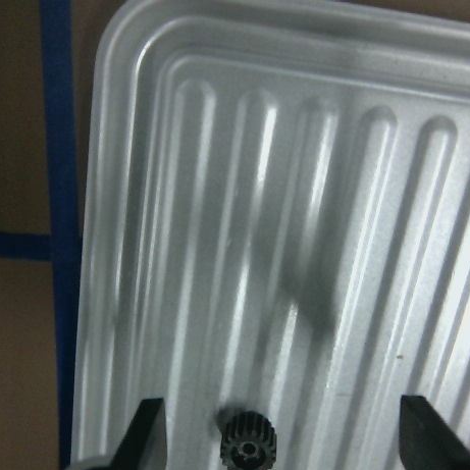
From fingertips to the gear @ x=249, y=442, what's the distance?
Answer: roughly 1.2in
